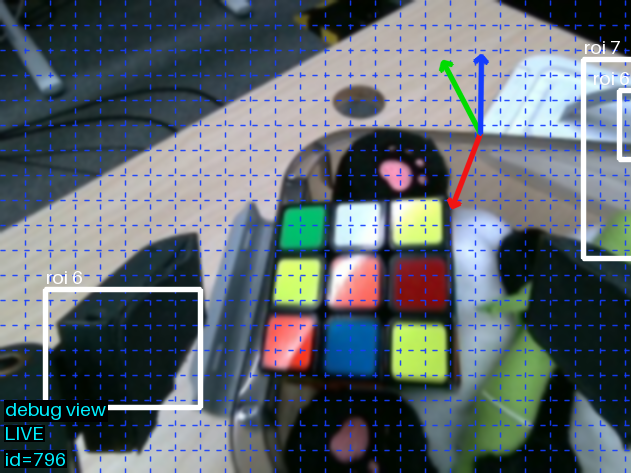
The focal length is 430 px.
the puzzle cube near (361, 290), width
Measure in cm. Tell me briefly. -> Looks like 6.0 cm.
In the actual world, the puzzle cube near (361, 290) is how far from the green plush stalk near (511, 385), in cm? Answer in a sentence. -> My estimate is 6.6 cm.
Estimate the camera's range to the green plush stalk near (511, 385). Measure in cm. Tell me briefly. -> Maybe 15.2 cm.
